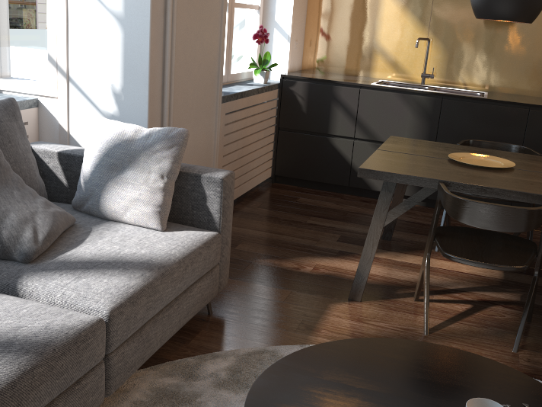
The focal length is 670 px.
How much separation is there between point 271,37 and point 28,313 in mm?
3953

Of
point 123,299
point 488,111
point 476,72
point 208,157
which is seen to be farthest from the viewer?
point 476,72

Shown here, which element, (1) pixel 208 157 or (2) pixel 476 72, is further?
(2) pixel 476 72

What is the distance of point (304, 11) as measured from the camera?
582 cm

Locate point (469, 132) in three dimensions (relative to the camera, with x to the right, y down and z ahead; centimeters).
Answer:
(149, -53, 500)

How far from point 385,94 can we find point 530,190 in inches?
88.3

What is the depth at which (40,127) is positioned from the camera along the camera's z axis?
11.9 feet

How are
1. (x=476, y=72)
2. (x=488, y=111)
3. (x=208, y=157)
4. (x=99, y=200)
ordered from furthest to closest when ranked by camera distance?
1. (x=476, y=72)
2. (x=488, y=111)
3. (x=208, y=157)
4. (x=99, y=200)

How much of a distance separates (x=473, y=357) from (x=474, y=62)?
13.6 ft

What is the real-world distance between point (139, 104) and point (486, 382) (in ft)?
7.49

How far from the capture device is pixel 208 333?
291 centimetres

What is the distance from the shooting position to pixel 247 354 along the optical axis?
2.74 m

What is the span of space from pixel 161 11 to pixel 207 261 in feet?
4.36

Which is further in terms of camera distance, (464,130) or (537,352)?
(464,130)

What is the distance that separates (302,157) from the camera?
17.9ft

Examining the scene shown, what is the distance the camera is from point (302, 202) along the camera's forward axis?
5096mm

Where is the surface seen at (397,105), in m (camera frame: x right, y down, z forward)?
(0.97, -0.74, 5.12)

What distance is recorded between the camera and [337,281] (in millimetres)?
3604

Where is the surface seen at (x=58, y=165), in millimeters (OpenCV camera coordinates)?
(-978, -176, 3170)

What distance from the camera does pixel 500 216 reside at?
9.12 ft

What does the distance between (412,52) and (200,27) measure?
245cm

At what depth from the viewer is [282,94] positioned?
5.38 meters

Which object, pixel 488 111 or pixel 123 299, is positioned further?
pixel 488 111
